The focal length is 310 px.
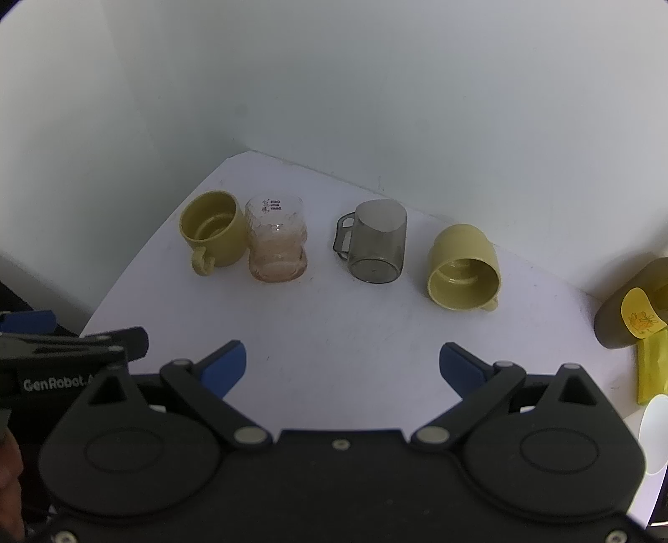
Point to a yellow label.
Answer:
(635, 305)

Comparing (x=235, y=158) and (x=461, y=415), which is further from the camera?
(x=235, y=158)

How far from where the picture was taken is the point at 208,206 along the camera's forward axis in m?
0.395

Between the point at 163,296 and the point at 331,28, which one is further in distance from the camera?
the point at 163,296

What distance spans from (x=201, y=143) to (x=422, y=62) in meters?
0.472

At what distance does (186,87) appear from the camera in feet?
1.380

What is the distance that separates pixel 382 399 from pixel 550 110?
36.5 cm

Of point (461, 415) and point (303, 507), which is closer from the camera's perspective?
point (303, 507)

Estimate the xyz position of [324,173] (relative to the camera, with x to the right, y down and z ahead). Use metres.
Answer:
(-0.029, -0.185, 0.491)

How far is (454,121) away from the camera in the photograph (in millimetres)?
303

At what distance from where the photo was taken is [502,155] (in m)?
0.304

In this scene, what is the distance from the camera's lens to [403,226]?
1.294ft

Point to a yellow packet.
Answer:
[654,372]

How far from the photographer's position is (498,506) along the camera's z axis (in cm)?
3.7

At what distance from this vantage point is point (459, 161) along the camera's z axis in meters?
0.345

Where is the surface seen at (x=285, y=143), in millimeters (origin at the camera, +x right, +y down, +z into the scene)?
(-92, -232, 466)

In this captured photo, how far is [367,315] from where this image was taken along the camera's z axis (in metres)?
0.381

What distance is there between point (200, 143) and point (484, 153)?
1.757 ft

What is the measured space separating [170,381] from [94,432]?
0.095 feet
